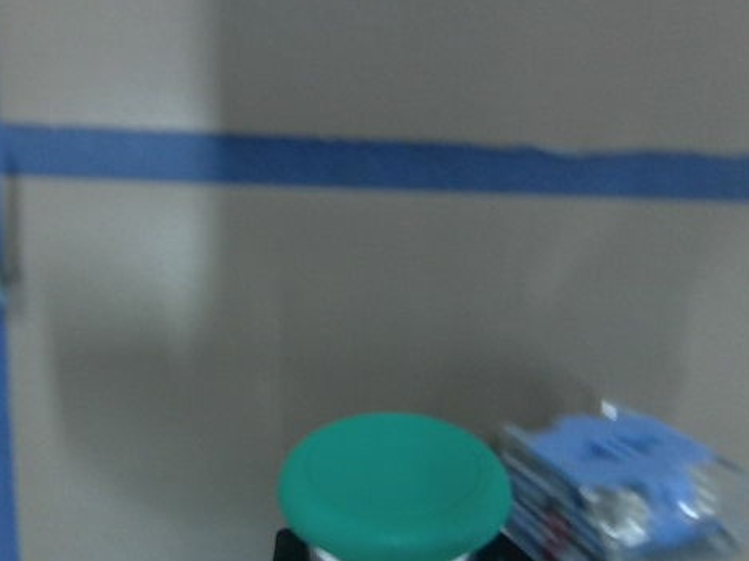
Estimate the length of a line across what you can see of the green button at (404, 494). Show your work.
Physical size ≈ 4.0 cm
Opposite edges: (278, 494), (510, 494)
Apparent size = 510 - 278 = 232 px
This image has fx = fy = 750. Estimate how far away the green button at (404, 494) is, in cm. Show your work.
Depth = focal length * physical size / apparent size = 750 * 4.0 / 232 = 12.9 cm
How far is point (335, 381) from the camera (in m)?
0.18
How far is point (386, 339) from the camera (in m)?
0.17
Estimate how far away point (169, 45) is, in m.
0.16
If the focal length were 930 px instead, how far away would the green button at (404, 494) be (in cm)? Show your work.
Depth = focal length * physical size / apparent size = 930 * 4.0 / 232 = 16.0 cm
